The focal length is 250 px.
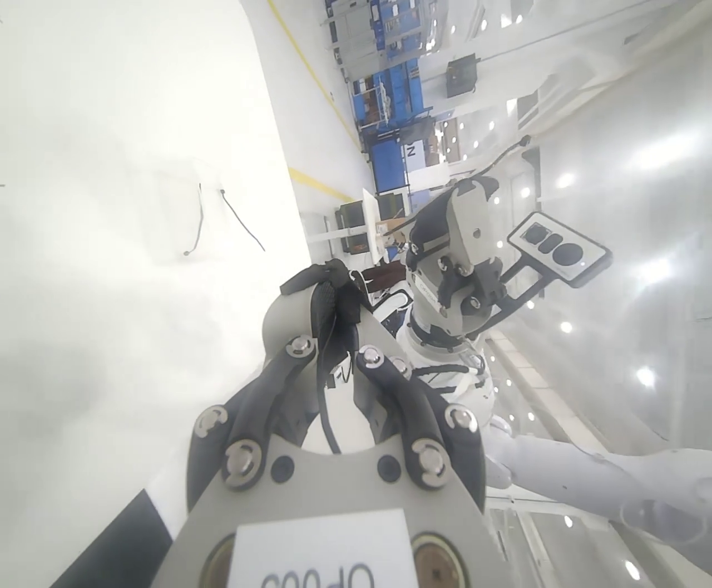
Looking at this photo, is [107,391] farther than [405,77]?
No

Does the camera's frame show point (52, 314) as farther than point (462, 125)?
No

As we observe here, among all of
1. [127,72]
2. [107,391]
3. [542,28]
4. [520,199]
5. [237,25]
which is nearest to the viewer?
[107,391]

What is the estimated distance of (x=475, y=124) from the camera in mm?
5330

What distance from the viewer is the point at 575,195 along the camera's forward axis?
4181mm

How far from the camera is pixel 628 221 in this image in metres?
3.500

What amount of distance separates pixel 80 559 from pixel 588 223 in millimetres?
5805

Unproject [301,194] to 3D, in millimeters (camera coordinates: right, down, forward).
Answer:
(-381, -904, 2285)

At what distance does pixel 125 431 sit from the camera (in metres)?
0.193

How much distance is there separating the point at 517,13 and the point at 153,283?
6.230m

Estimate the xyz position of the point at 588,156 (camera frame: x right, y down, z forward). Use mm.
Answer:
(3907, -2159, 3943)

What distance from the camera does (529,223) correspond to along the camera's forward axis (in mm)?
217

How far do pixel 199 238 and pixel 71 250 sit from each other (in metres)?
0.119

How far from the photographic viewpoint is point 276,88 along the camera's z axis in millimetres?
2106

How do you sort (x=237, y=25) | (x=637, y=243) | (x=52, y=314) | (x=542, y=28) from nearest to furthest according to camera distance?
(x=52, y=314) < (x=237, y=25) < (x=637, y=243) < (x=542, y=28)

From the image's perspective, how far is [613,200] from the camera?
3644mm

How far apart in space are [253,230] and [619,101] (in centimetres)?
567.9

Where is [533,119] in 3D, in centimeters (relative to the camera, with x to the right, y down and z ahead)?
(340.6, -307.2, 441.8)

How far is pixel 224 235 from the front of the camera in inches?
12.85

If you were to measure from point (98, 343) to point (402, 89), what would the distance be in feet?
19.661

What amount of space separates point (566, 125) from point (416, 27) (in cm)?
298.4

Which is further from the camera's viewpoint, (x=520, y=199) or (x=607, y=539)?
(x=520, y=199)

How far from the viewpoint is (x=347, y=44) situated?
13.399 ft
